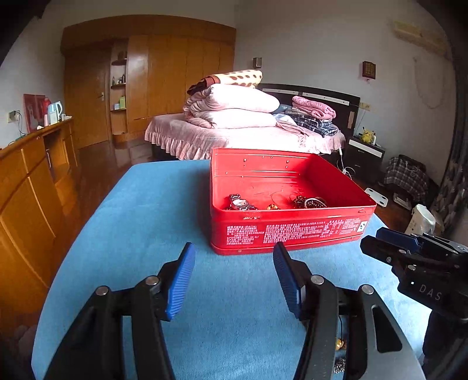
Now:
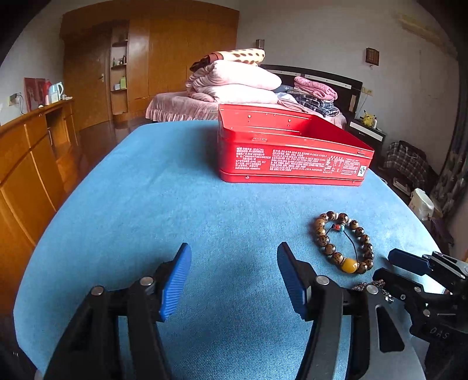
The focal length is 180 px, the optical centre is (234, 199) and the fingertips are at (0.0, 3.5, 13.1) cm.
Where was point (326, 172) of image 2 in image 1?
[323, 236]
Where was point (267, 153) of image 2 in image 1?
[260, 229]
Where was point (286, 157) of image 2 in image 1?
[280, 230]
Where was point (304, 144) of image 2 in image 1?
[300, 216]
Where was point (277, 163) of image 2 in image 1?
[271, 237]
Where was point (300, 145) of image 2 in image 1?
[296, 217]
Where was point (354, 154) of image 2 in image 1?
[354, 214]
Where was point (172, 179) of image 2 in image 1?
[163, 249]
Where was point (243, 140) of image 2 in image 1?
[234, 220]
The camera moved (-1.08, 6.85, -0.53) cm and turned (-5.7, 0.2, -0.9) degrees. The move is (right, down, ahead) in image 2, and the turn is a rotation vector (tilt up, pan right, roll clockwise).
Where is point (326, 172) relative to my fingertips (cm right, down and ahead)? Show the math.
Same point in image 1: (323, 236)
Lens distortion: too large to triangulate
Depth by eye ≈ 23.1 cm
Right of the camera ≈ 13.1 cm
Down from the camera ≈ -3.8 cm
Offset = (right, down, depth) - fingertips = (13.1, -3.8, 23.1) - (0.0, 3.5, 13.1) = (13.1, -7.3, 10.0) cm
Between the fingers? no
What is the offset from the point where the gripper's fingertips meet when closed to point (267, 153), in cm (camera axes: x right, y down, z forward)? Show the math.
Same point in image 1: (260, 229)
Lens distortion: small
Without the rotation = (260, 229) rotated by (5.7, -0.2, 0.9) degrees = (259, 211)
Disparity in y = 211 - 153 = 58 px
Pixels from centre = 211 - 199 = 12 px
Depth = (focal length · move down - pixels from centre · move ahead) / disparity = (180 · 6.85 - 12 · (-0.53)) / 58 = (1233 - (-6.36)) / 58 = 1239.36 / 58 = 21.4 cm
Right of the camera ≈ 4.1 cm
Down from the camera ≈ -5.6 cm
Offset = (right, down, depth) - fingertips = (4.1, -5.6, 21.4) - (0.0, 3.5, 13.1) = (4.1, -9.1, 8.3) cm
Between the fingers? no
